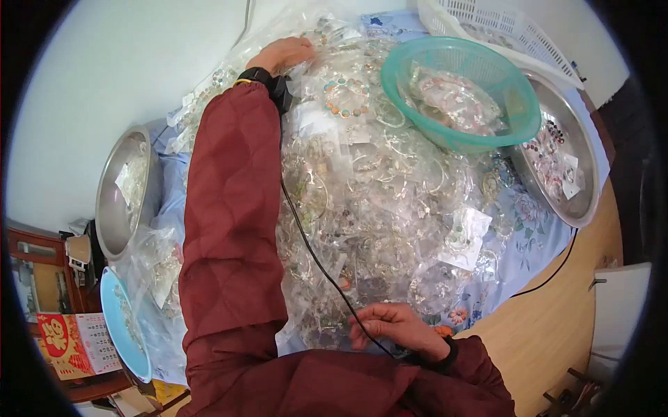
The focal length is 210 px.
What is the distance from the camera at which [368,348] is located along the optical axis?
0.902 feet

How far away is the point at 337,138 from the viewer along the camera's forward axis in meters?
0.24

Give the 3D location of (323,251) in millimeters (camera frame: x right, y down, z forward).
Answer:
(-14, 62, 293)

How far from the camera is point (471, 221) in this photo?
0.28 metres

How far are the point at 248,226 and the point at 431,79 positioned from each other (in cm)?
35.1

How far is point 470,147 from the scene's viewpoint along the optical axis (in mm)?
227

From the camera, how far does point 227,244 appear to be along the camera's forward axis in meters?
0.15

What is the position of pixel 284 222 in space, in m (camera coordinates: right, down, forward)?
(-0.065, 0.020, 0.284)

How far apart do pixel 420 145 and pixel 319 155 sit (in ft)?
0.44

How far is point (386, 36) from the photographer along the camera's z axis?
1.283ft

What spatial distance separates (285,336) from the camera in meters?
0.32

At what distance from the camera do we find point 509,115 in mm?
230

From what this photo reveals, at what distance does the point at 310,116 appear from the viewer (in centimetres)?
27.5

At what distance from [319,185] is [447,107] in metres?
0.21

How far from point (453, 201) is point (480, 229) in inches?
3.08

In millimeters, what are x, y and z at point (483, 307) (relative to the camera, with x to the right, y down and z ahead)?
(270, 181, 281)
